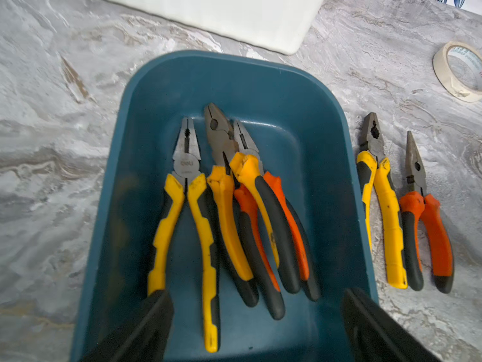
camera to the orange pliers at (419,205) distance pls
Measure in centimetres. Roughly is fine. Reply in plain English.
In this image, the depth of the orange pliers at (419,205) is roughly 22 cm.

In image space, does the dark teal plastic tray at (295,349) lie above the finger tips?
No.

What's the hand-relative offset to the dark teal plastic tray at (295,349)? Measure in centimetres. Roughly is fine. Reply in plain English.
The displacement from the fingertips to the dark teal plastic tray at (295,349) in the end-effector frame is 3 cm right, 10 cm down and 3 cm forward.

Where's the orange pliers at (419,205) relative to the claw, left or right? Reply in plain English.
With the gripper as reference, the orange pliers at (419,205) sit to the right.

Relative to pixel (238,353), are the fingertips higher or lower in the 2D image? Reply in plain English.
The fingertips are higher in the 2D image.

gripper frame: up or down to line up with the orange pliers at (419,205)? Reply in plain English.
In gripper coordinates, the vertical direction toward the orange pliers at (419,205) is down.

